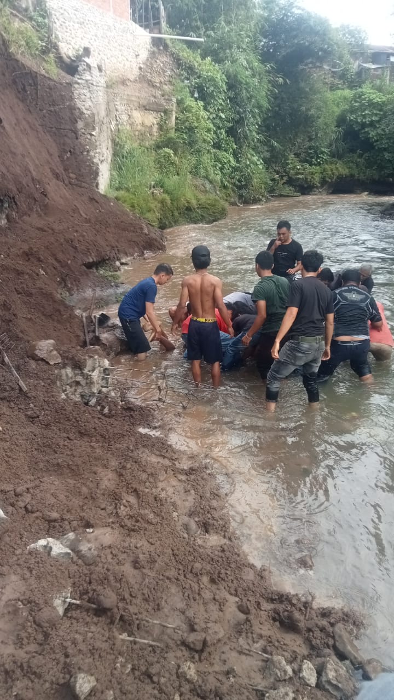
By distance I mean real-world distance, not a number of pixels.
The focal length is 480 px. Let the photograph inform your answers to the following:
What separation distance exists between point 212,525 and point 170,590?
73cm

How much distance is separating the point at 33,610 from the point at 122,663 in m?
0.60

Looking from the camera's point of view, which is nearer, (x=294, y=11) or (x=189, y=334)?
(x=189, y=334)

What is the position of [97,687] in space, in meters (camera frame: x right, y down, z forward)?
(-0.51, 1.72, 2.44)

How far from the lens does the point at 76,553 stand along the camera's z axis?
10.7 ft

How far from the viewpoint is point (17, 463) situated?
13.1 feet

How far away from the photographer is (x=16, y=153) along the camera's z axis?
9.84 m

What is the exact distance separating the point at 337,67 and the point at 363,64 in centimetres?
698

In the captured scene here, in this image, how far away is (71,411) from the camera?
4.85 meters

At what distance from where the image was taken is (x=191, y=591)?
308cm

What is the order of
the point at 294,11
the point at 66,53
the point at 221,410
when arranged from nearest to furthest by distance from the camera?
the point at 221,410
the point at 66,53
the point at 294,11

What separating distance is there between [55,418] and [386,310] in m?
6.36

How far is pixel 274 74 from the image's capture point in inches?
1081

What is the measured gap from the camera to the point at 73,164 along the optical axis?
12352mm

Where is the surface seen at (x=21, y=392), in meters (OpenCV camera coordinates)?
(-1.80, 0.43, 4.91)

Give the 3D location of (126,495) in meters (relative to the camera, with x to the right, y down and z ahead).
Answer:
(-0.57, 1.18, 3.88)

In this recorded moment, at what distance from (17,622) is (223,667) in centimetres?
118

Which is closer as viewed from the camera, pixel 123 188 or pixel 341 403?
pixel 341 403

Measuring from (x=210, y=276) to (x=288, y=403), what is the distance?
70.1 inches

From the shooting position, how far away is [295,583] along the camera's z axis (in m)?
3.30

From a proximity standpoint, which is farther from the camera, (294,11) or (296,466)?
(294,11)

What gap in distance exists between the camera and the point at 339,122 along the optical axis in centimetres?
2902

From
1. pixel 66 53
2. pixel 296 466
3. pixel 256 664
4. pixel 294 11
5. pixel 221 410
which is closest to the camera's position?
pixel 256 664
